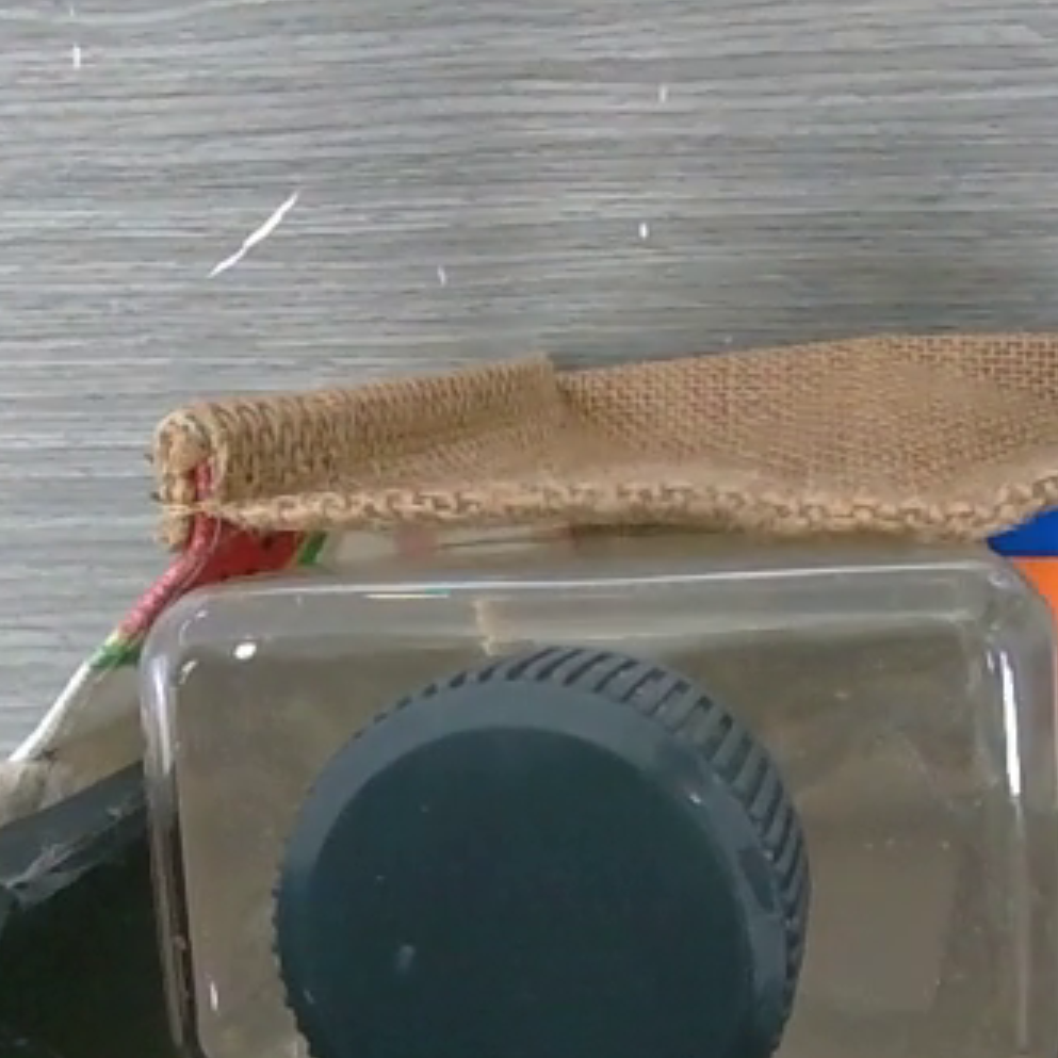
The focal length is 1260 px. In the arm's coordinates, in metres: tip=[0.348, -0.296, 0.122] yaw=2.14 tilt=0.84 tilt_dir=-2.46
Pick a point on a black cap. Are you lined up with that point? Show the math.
Black cap: pixel (541, 899)
Where the gripper would land if lowered straight down: (663, 742)
Offset right in the image ≈ 0.002 m
Offset up in the image ≈ 0.002 m
Image right, in the arm's axes = (cos(yaw), sin(yaw)) = (cos(2.14), sin(2.14)) = (-0.539, 0.842)
Image up, in the arm's axes = (-sin(yaw), cos(yaw)) = (-0.842, -0.539)
Move = offset right × image right + offset up × image up = 0.002 × (-0.539, 0.842) + 0.002 × (-0.842, -0.539) = (-0.003, 0.001) m
Goal = tip + move = (0.348, -0.296) + (-0.003, 0.001) = (0.345, -0.295) m
Length of the move = √((-0.003)² + 0.001²) = 0.003 m
Lined up (within 0.02 m)? 0.003 < 0.02, so yes
